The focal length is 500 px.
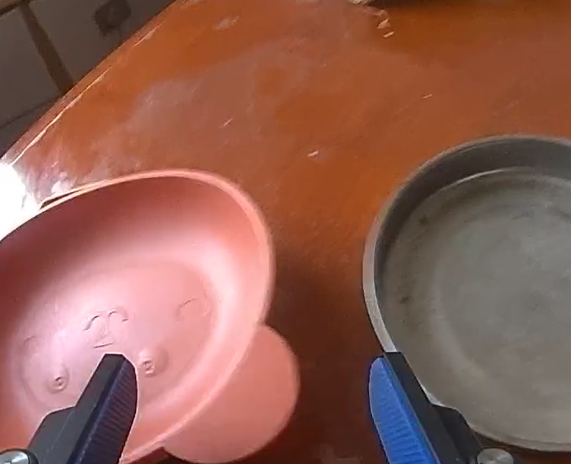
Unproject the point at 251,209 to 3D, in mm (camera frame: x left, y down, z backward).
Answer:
(13, -8, -186)

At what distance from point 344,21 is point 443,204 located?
190 millimetres

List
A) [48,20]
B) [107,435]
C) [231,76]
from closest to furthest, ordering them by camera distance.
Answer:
[107,435] < [231,76] < [48,20]

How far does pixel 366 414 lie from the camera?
167mm

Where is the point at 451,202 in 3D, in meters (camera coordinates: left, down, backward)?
(-0.074, -0.013, -0.213)

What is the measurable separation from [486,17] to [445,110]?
0.12 m

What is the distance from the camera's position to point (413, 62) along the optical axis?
0.29m

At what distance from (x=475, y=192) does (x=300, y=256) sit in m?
0.08

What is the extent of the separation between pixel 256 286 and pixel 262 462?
0.207ft

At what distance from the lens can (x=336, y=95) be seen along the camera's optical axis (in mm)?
284

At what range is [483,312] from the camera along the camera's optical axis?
18.2 centimetres

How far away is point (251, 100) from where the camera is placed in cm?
29.7

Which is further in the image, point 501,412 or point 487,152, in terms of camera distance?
point 487,152

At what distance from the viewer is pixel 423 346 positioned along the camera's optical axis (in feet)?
0.58

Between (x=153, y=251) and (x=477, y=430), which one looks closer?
(x=477, y=430)

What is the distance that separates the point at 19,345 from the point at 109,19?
115.3cm

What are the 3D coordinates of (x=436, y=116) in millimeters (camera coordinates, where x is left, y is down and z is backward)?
(-82, -62, -257)

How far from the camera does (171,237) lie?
0.21 metres

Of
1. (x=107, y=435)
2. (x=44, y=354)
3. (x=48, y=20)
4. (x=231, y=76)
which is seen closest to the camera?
(x=107, y=435)

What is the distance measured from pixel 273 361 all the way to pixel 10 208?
223 millimetres

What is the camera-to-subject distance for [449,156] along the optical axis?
0.21 meters

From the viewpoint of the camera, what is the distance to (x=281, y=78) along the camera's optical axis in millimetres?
305

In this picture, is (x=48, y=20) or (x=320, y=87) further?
(x=48, y=20)
